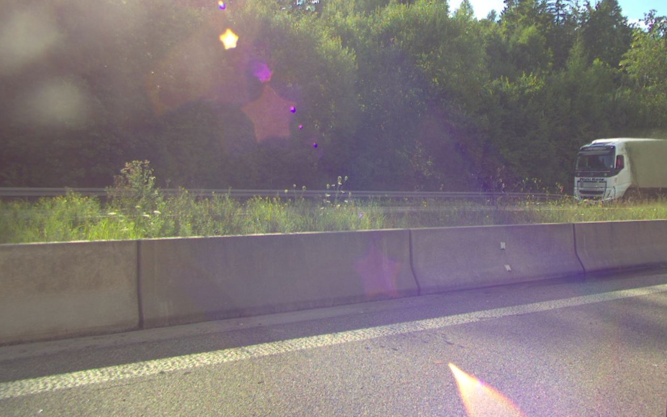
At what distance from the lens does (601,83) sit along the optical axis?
50.2 m

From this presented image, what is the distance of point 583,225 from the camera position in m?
9.07

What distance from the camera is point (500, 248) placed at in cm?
805

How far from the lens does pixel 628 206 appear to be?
10473 millimetres

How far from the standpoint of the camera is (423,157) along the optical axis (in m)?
36.9

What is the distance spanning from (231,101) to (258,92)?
217 cm

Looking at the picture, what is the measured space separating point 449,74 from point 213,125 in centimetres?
1545

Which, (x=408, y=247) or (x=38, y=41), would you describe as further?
(x=38, y=41)

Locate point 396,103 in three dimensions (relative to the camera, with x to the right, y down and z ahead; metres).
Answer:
(3.82, -6.14, 31.65)

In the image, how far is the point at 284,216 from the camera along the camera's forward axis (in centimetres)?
692

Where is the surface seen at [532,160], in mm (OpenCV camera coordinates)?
(15725, -3656, 41011)

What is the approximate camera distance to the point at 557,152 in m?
43.1

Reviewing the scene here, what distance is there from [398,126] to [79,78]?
1922cm

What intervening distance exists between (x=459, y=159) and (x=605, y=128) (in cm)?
1510

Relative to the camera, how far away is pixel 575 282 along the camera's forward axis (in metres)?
7.71

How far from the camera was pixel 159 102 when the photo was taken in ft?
85.7

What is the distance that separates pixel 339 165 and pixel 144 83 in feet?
42.4

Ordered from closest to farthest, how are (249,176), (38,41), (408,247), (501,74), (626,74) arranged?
(408,247) < (38,41) < (249,176) < (626,74) < (501,74)

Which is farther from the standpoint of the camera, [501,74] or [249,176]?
[501,74]

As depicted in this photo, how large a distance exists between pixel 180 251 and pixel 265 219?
1.33 meters

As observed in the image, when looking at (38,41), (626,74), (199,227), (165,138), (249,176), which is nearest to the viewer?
(199,227)

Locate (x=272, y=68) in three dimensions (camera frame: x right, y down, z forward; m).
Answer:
(-3.31, -7.27, 28.01)

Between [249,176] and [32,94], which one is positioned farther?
[249,176]
